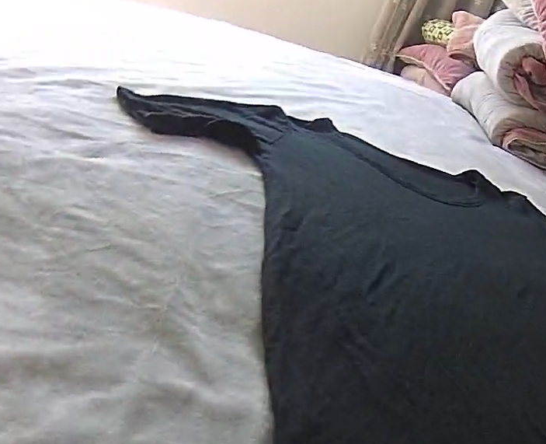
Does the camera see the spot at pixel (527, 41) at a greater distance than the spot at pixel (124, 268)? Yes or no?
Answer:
yes
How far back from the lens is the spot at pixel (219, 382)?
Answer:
It's about 8.5 inches away.
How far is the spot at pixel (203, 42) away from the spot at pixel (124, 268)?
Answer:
Straight line: 36.7 inches.
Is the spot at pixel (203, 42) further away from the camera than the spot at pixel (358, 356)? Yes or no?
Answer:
yes
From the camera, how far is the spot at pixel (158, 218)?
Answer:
The camera is 12.9 inches from the spot at pixel (158, 218).
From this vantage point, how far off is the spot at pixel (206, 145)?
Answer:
I'd estimate 19.4 inches.
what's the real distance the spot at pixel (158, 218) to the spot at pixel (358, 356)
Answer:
Looks like 5.5 inches.
